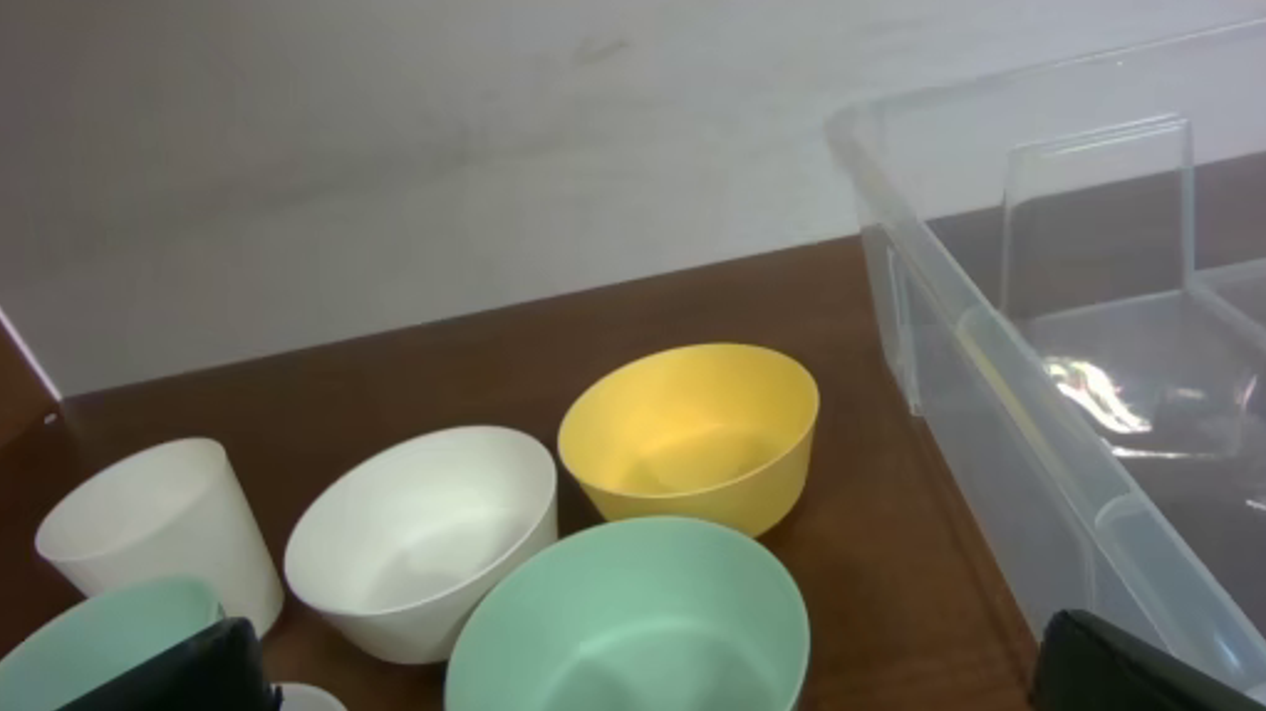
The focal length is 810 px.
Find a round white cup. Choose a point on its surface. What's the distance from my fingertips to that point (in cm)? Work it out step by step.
Where the fingertips would meet: at (654, 660), depth ≈ 9.5 cm
Round white cup: at (429, 521), depth ≈ 39.3 cm
Forward = object depth - fingertip depth = 39.3 - 9.5 = 29.8 cm
Right of the fingertips ≈ -11.3 cm
Down from the fingertips ≈ 3.8 cm
Total distance = √(forward² + right² + down²) = √(29.8² + (-11.3)² + 3.8²) = 32.1 cm
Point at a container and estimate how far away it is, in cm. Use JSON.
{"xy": [1158, 239], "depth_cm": 43.9}
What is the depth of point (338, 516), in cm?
36.4
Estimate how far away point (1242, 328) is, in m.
0.403
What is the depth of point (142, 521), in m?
0.358
